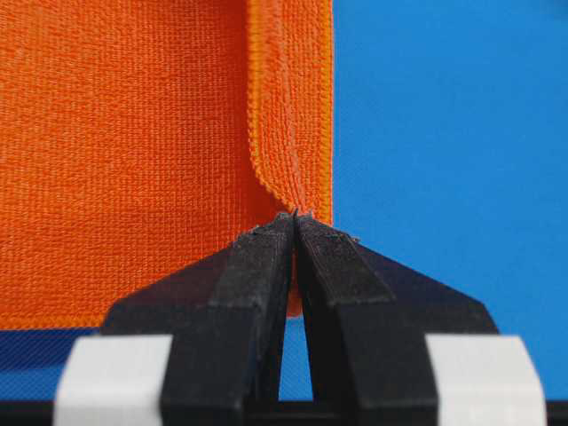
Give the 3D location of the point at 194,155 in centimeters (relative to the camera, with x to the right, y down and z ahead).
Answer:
(-2.8, -1.9, 19.8)

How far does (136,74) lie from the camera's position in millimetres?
202

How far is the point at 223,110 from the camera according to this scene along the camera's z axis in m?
0.200

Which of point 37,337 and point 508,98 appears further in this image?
point 508,98

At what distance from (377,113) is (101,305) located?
0.131m

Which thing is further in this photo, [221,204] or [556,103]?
[556,103]

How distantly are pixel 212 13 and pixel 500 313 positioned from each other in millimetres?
162

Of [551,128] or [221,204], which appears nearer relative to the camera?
[221,204]

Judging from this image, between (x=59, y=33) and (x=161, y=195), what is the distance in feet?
0.225

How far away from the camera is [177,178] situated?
7.73 inches

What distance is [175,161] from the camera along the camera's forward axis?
197 mm

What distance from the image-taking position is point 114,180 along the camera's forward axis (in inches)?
7.67

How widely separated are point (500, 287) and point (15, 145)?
0.630 feet

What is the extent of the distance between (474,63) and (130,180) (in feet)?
0.514

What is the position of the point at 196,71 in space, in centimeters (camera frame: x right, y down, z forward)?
(-2.8, -5.0, 20.4)

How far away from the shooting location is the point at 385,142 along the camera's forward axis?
0.757ft

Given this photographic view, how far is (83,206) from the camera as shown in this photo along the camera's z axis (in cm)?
19.3

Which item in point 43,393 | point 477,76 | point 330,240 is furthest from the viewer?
point 477,76

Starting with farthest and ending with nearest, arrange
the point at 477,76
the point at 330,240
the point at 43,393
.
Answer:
the point at 477,76 → the point at 43,393 → the point at 330,240

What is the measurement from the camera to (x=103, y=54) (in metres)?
0.201

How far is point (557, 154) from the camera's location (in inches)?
9.72

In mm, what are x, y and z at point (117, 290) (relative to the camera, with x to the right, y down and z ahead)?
(-52, 27, 189)

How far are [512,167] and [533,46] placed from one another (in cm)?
6.0
